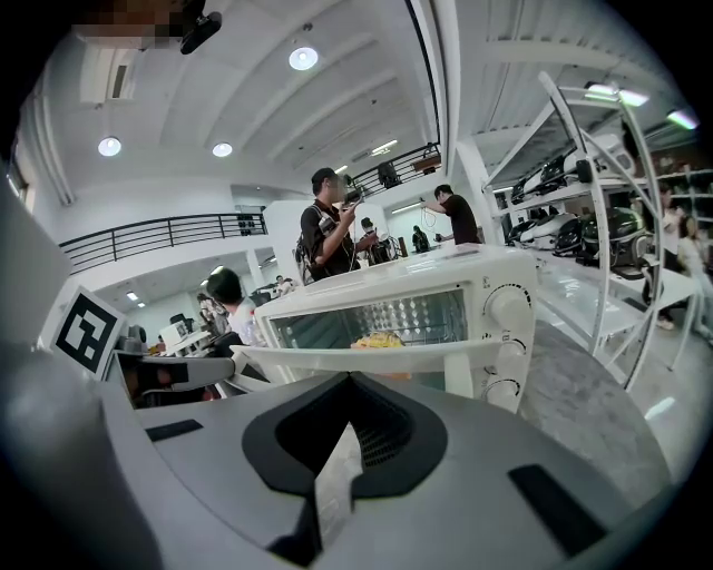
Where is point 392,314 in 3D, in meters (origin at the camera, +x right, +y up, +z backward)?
(0.109, -0.075, -0.451)

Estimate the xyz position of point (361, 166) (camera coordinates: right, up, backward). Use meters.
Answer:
(0.285, 4.138, -4.955)

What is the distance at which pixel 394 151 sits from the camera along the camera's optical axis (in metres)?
4.407

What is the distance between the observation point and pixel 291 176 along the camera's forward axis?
17.681ft

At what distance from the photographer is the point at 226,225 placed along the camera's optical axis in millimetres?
3721

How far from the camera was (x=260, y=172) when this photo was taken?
4.394 meters

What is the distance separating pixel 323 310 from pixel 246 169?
20.372 feet

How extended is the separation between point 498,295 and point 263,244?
5.409 m

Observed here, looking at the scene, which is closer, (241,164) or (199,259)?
(199,259)

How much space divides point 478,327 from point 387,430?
0.148 m

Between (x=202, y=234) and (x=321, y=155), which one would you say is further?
(x=321, y=155)

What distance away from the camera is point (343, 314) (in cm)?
50.7

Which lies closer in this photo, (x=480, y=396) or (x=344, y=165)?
(x=480, y=396)

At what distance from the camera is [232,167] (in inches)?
143.17

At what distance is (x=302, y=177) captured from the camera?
5.691 meters

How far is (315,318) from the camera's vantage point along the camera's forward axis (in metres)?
0.410

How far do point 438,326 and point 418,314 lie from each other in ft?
0.201

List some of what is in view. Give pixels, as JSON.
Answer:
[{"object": "knobs", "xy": [510, 306]}, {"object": "handle", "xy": [369, 359]}]
